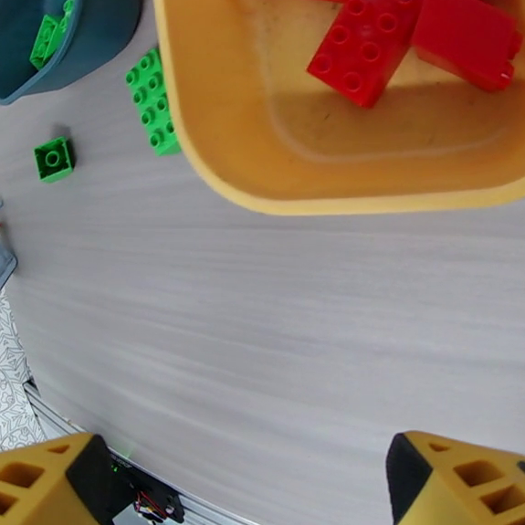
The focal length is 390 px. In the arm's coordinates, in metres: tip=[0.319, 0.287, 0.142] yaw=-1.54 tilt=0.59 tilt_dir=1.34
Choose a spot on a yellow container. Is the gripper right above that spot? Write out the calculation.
Yellow container: at (266, 133)
Going straight down, the gripper lands at: (392, 292)
Error right in the image ≈ -0.066 m
Error up in the image ≈ 0.078 m
Image right, in the arm's axes = (cos(yaw), sin(yaw)) = (cos(-1.54), sin(-1.54)) = (0.031, -1.000)
Image up, in the arm's axes = (-sin(yaw), cos(yaw)) = (1.000, 0.031)
Move = error right × image right + error up × image up = -0.066 × (0.031, -1.000) + 0.078 × (1.000, 0.031) = (0.076, 0.068) m
New position = tip + move = (0.319, 0.287) + (0.076, 0.068) = (0.395, 0.355) m
Distance to move = √(0.076² + 0.068²) = 0.102 m
Lined up (within 0.02 m)? 0.102 ≥ 0.02, so no
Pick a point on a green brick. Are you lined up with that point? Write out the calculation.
Green brick: at (53, 156)
Going straight down, the gripper lands at: (392, 292)
Error right in the image ≈ -0.284 m
Error up in the image ≈ 0.072 m
Image right, in the arm's axes = (cos(yaw), sin(yaw)) = (cos(-1.54), sin(-1.54)) = (0.031, -1.000)
Image up, in the arm's axes = (-sin(yaw), cos(yaw)) = (1.000, 0.031)
Move = error right × image right + error up × image up = -0.284 × (0.031, -1.000) + 0.072 × (1.000, 0.031) = (0.063, 0.286) m
New position = tip + move = (0.319, 0.287) + (0.063, 0.286) = (0.382, 0.573) m
Distance to move = √(0.063² + 0.286²) = 0.293 m
Lined up (within 0.02 m)? 0.293 ≥ 0.02, so no
